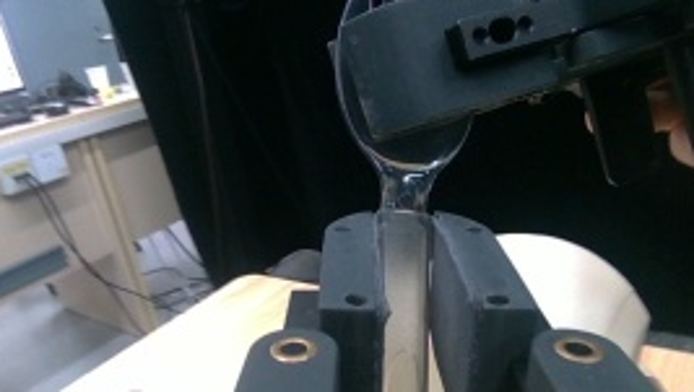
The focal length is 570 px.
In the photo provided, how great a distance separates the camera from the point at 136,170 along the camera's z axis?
1678 millimetres

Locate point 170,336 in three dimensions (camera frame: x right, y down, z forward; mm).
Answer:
(-192, 153, 603)

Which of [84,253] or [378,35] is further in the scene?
[84,253]

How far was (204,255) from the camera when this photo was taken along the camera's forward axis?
1.58m

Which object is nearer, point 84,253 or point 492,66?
point 492,66

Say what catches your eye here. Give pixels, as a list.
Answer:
- clear plastic fork (398, 167)

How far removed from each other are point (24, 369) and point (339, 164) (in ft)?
3.82

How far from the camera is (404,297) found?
0.309ft

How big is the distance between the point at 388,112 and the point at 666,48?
8.7cm

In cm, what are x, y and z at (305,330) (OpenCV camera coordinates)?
(-0.5, 1.8, 7.3)

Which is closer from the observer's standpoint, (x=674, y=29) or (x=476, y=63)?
(x=476, y=63)

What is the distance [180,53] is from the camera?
4.680 ft

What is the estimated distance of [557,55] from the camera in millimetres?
128

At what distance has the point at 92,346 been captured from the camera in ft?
5.79

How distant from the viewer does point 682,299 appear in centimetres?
107.7

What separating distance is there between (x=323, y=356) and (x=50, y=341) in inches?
82.19

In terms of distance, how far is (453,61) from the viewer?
9.4 centimetres
